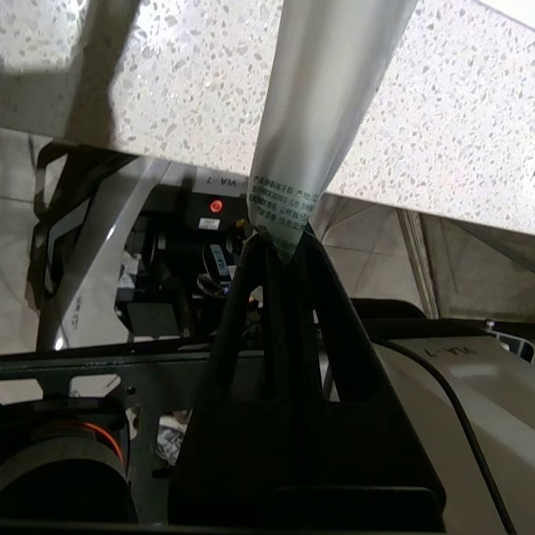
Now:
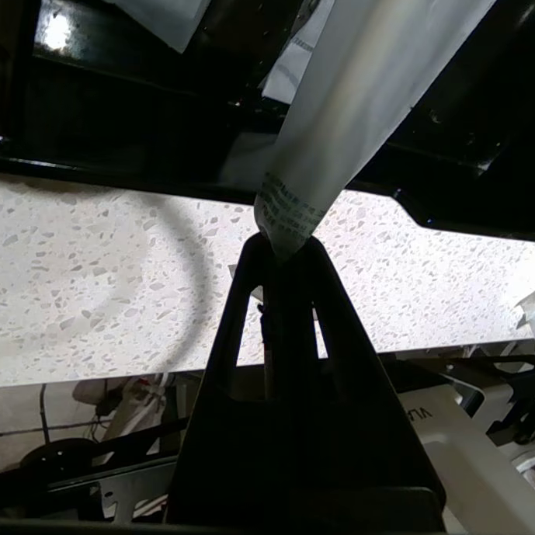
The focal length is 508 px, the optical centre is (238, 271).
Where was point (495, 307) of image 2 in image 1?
[512, 169]
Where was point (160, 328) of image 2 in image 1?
[175, 85]
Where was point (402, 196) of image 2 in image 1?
out of view
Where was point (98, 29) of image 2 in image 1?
out of view
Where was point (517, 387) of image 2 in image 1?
out of view
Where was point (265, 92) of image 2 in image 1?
out of view
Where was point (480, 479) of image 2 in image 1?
out of view
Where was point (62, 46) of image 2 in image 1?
out of view
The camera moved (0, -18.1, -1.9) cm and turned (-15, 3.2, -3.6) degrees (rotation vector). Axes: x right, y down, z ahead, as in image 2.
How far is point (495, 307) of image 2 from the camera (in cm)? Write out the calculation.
Same point in image 1: (512, 169)
Lens distortion: small
Without the rotation = (512, 169) rotated by (15, -3.2, 3.6) degrees = (509, 43)
Disparity in y = 43 - 307 = -264 px
Pixels from centre = 43 - 271 = -228 px
Depth = (focal length * move down - pixels from centre * move ahead) / disparity = (508 * (-18.1) - (-228) * (-1.9)) / (-264) = (-9194.8 - 433.2) / (-264) = -9628 / (-264) = 36.5 cm
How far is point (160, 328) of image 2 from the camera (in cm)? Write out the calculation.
Same point in image 1: (175, 85)
Lens distortion: small
Without the rotation = (175, 85) rotated by (15, -3.2, 3.6) degrees = (152, -94)
Disparity in y = -94 - 328 = -422 px
Pixels from centre = -94 - 271 = -365 px
Depth = (focal length * move down - pixels from centre * move ahead) / disparity = (508 * (-18.1) - (-365) * (-1.9)) / (-422) = (-9194.8 - 693.5) / (-422) = -9888.3 / (-422) = 23.4 cm
